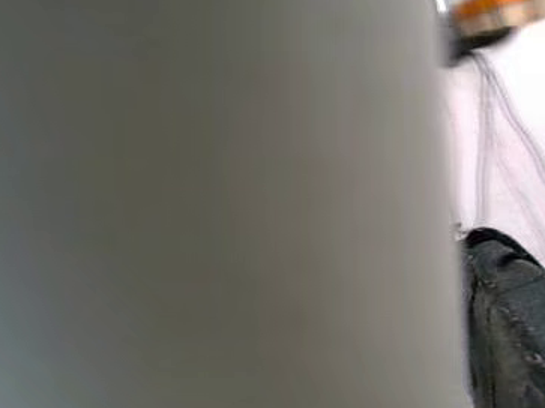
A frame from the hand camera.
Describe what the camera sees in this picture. A blurry, plain grey surface fills most of the view. Along the right side is a bright, whitish area with thin grey lines, a dark, worn-looking item at the bottom and a blurry orange and black item at the top.
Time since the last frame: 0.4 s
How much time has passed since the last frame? 0.4 s
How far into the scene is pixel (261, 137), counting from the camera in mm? I'd estimate 51 mm.
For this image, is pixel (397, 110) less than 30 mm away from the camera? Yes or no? no
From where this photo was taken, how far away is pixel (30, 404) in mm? Estimated at 52 mm.
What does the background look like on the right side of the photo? A bright, whitish-pink surface
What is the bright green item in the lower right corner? The item in the lower right corner is dark grey or black, not bright green.
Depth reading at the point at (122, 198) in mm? About 49 mm.
